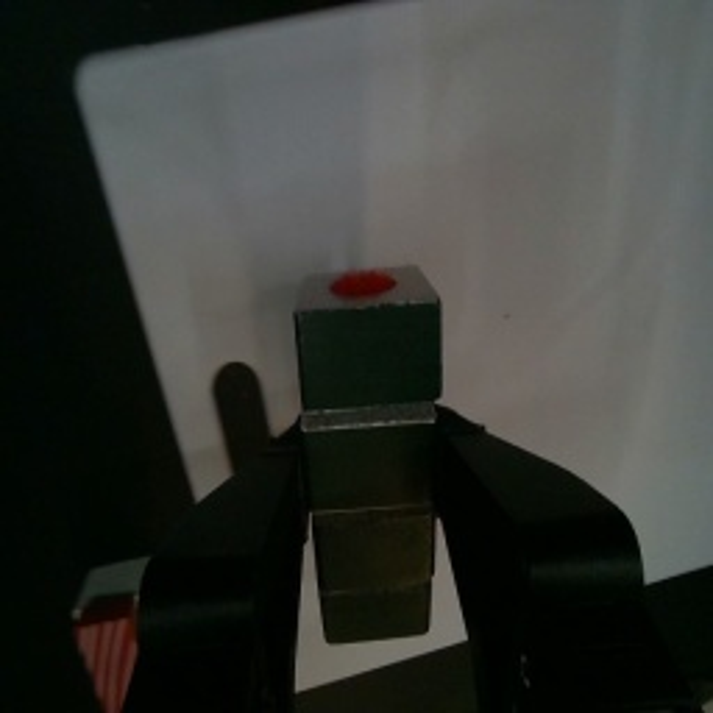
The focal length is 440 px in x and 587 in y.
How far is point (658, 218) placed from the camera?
0.499 ft

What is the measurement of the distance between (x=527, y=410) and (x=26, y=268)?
0.181 meters

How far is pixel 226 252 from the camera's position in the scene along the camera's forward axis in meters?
0.141

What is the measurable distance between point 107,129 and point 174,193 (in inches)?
0.86

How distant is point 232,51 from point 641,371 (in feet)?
0.564

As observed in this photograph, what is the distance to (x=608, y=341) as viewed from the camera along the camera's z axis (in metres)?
0.167

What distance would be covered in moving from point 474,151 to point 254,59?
0.070 metres

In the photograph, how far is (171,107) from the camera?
126 millimetres

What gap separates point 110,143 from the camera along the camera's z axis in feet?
0.418

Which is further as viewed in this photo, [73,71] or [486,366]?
[486,366]

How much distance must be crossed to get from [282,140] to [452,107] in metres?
0.053

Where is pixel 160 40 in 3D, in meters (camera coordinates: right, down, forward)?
(-0.055, -0.067, 0.120)

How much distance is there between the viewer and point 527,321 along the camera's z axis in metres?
0.161

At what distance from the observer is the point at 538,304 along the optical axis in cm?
15.9

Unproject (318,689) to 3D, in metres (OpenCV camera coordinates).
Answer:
(-0.018, 0.117, 0.204)

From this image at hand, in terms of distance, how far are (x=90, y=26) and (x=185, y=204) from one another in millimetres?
41

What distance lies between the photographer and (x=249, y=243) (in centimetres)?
14.1

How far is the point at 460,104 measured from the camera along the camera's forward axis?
0.438 feet

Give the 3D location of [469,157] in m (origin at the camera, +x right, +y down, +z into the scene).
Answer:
(0.036, -0.049, 0.139)
